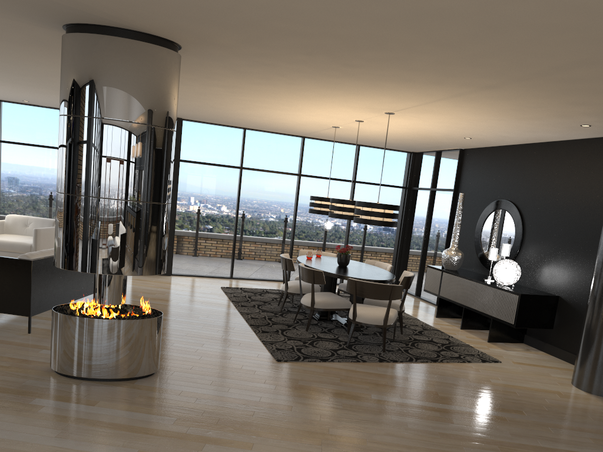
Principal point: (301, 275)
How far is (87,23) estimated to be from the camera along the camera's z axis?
149 inches

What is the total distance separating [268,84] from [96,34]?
187 cm

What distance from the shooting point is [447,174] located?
917 cm

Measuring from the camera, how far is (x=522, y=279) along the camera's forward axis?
7274 millimetres

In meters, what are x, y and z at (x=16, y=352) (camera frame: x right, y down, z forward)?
(-2.56, 0.69, 4.68)

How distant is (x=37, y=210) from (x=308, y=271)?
238 inches

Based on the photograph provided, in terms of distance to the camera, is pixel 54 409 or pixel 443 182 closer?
pixel 54 409

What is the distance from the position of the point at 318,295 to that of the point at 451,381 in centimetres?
207

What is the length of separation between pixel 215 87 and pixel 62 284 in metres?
2.76

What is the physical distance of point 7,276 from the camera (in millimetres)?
5178

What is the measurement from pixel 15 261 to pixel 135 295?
7.77 ft

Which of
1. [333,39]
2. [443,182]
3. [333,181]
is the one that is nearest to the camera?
[333,39]

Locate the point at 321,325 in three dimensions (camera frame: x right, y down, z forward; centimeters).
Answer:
(27, 65, 685)

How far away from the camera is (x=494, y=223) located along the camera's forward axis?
25.8ft

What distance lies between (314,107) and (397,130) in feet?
5.44

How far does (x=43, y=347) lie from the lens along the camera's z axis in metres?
4.89

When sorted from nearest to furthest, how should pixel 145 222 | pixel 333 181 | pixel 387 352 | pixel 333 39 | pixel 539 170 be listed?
pixel 333 39
pixel 145 222
pixel 387 352
pixel 539 170
pixel 333 181

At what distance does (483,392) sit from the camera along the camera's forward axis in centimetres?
500

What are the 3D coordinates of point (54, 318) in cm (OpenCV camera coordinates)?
(-201, 34, 423)

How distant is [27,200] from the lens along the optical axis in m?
9.56

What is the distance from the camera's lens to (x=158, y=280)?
8.74 metres

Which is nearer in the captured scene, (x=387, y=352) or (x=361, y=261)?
(x=387, y=352)
